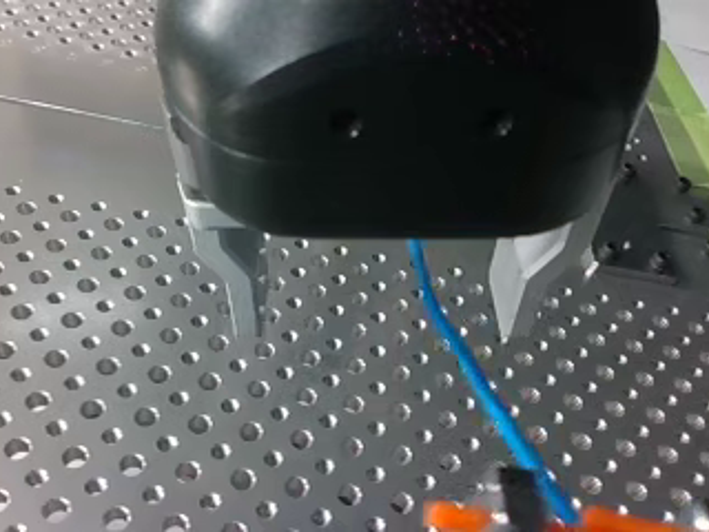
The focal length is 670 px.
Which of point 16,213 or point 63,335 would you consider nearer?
point 63,335

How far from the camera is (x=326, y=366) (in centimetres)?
28.8

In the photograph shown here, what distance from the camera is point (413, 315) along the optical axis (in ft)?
1.047

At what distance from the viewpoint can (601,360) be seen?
0.326m

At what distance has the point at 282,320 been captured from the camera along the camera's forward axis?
300 mm

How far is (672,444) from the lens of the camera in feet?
0.984

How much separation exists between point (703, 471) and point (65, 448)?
0.262 m

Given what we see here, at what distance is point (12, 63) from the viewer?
0.388 meters

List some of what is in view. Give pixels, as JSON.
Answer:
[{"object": "orange-tabbed fork clip", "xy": [521, 515]}, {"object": "blue cable", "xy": [475, 377]}]

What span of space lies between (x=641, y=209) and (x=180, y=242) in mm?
277

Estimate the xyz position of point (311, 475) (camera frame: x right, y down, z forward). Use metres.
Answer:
(-0.016, 0.079, 0.252)

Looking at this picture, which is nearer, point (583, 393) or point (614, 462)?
point (614, 462)

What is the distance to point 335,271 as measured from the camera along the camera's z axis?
32.9 centimetres

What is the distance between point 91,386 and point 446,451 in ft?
0.468

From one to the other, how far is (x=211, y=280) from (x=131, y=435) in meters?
0.084

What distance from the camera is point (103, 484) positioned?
9.20 inches

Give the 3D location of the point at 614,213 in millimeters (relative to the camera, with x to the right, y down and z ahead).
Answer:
(154, -31, 406)

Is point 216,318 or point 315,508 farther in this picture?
point 216,318
